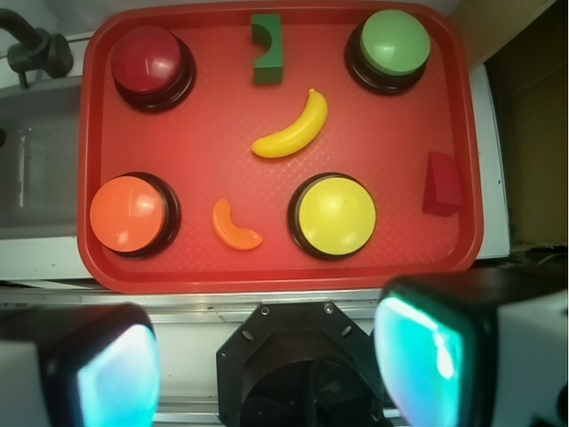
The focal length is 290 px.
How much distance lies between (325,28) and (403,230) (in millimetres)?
240

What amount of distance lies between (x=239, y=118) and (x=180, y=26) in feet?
0.431

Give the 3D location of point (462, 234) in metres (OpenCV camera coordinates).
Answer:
(0.205, 0.018, 0.303)

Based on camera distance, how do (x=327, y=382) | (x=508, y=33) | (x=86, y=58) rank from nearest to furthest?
(x=327, y=382)
(x=508, y=33)
(x=86, y=58)

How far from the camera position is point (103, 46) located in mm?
312

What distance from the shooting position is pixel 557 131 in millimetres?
267

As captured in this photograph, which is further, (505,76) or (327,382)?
(505,76)

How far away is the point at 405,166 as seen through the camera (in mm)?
309

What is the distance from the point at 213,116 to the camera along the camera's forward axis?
12.37 inches

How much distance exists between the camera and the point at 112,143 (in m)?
0.313

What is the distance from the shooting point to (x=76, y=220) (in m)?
0.319

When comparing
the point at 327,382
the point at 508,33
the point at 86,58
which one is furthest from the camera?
the point at 86,58

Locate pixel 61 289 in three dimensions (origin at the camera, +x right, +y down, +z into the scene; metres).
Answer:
(-0.239, 0.082, 0.321)

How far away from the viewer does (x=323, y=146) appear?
1.019 ft

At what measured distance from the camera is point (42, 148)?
0.326 m

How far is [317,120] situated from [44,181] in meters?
0.317

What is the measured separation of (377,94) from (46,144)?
0.382 meters

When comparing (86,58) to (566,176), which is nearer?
(566,176)

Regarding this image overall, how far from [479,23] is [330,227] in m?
0.265

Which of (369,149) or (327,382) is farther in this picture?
(369,149)

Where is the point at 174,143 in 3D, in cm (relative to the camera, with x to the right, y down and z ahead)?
(-10.3, -7.9, 31.3)

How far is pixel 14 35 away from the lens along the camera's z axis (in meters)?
0.262

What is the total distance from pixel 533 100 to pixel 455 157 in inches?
4.31
